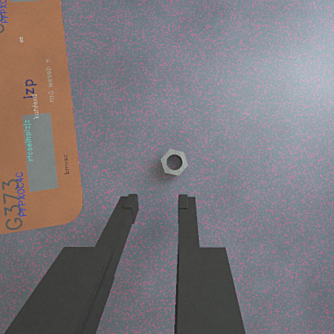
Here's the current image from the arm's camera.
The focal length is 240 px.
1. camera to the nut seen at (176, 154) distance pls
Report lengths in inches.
7 in
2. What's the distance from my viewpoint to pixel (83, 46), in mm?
202 mm
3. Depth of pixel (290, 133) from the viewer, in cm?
20 cm
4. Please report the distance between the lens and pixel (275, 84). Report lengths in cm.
21 cm
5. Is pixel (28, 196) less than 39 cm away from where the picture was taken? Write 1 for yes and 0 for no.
1
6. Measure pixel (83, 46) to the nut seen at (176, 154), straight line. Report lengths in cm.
12 cm
